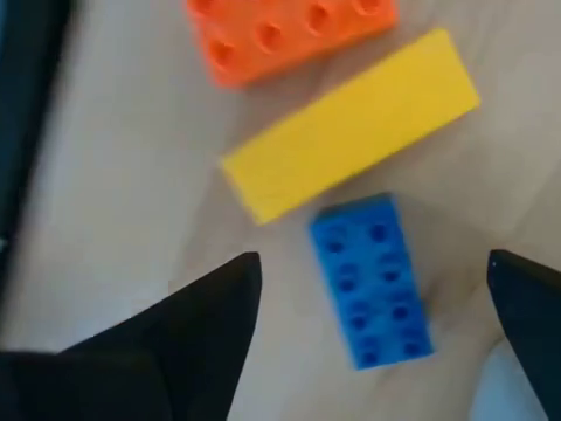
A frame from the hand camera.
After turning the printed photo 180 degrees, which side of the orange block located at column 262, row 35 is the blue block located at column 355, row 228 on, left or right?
left
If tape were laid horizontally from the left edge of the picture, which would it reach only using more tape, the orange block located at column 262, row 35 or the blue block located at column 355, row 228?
the blue block
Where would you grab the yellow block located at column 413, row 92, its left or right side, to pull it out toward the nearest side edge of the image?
right
